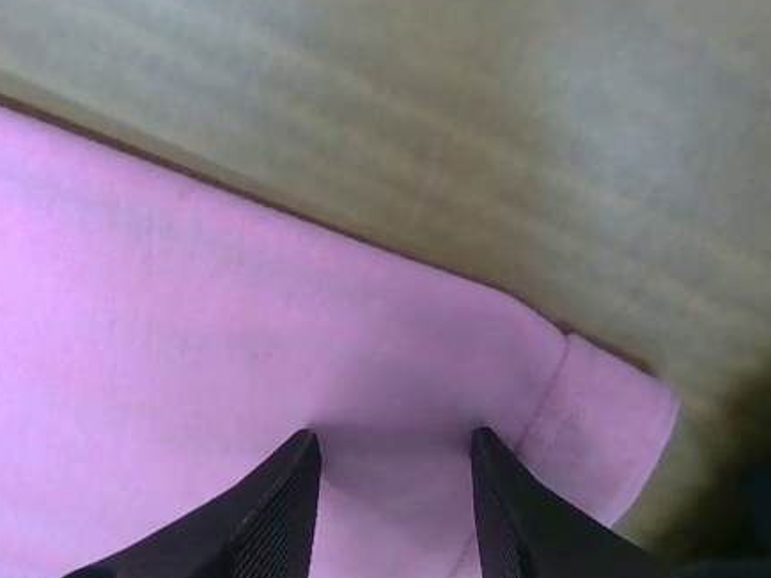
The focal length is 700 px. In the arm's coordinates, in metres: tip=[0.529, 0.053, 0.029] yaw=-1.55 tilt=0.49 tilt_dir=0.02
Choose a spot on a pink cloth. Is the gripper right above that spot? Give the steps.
Pink cloth: at (89, 332)
Going straight down, the gripper lands at: (394, 437)
Offset right in the picture ≈ -0.063 m
Offset up in the picture ≈ 0.024 m
Picture right, in the arm's axes = (cos(yaw), sin(yaw)) = (cos(-1.55), sin(-1.55)) = (0.021, -1.000)
Picture up, in the arm's axes = (-sin(yaw), cos(yaw)) = (1.000, 0.021)
Move = offset right · picture right + offset up · picture up = -0.063 · (0.021, -1.000) + 0.024 · (1.000, 0.021) = (0.023, 0.064) m
Target = tip + move = (0.529, 0.053) + (0.023, 0.064) = (0.552, 0.117) m
Length of the move = √(0.023² + 0.064²) = 0.068 m
Lined up (within 0.02 m)? 0.068 ≥ 0.02, so no
